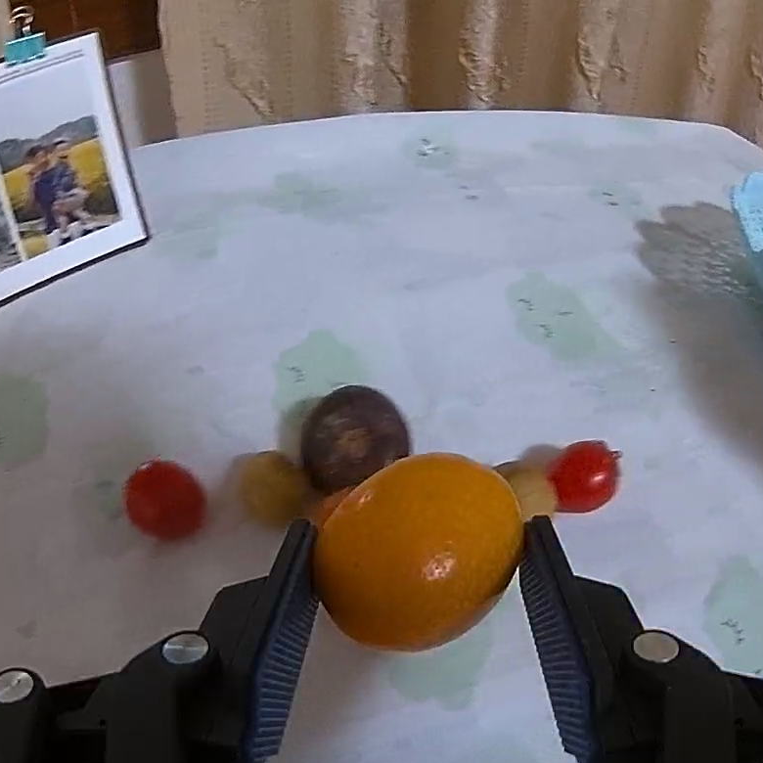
The red tomato at (162, 495) is at a depth of 19 centimetres.
From the image, the width of the small orange at (424, 544) is estimated at 4 centimetres.
Between the small orange at (424, 544) and the dark round fruit at (353, 433), the nearer to the camera turns out to be the small orange.
